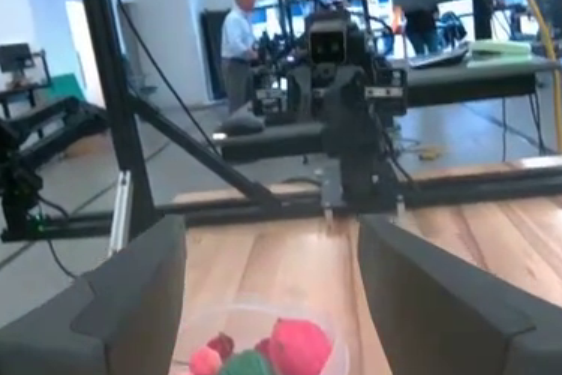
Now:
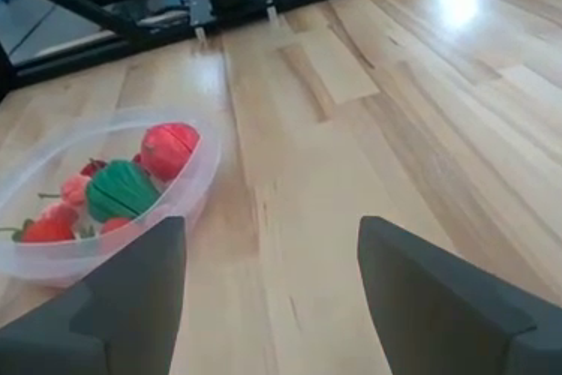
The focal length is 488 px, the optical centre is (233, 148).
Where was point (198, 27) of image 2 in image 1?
[328, 209]
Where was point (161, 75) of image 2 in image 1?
[288, 251]
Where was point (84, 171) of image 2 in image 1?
[211, 344]
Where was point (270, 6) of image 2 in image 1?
[400, 202]
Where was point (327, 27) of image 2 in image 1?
[457, 237]
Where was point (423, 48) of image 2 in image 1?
out of view
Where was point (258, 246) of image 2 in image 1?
out of view
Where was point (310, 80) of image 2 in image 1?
hidden
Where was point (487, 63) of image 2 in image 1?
out of view
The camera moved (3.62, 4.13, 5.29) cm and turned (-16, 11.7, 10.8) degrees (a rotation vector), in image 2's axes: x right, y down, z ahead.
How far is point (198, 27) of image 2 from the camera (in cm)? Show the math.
Same point in image 1: (328, 209)
Lens distortion: small
Without the rotation = (328, 209) rotated by (16, -11.7, -10.8) degrees = (224, 63)
Shift in y = 63 − 27 = 36 px
Pixels from centre = 63 − 148 = -85 px
Depth = (focal length × move down − pixels from centre × move ahead) ÷ shift = (488 × 4.13 − (-85) × 5.29) ÷ 36 = (2015.44 − (-449.65)) ÷ 36 = 2465.09 ÷ 36 = 68.5 cm
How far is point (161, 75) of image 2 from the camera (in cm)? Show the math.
Same point in image 1: (288, 251)
Lens distortion: small
Without the rotation = (288, 251) rotated by (16, -11.7, -10.8) degrees = (193, 111)
Shift in y = 111 − 75 = 36 px
Pixels from centre = 111 − 148 = -37 px
Depth = (focal length × move down − pixels from centre × move ahead) ÷ shift = (488 × 4.13 − (-37) × 5.29) ÷ 36 = (2015.44 − (-195.73)) ÷ 36 = 2211.17 ÷ 36 = 61.4 cm
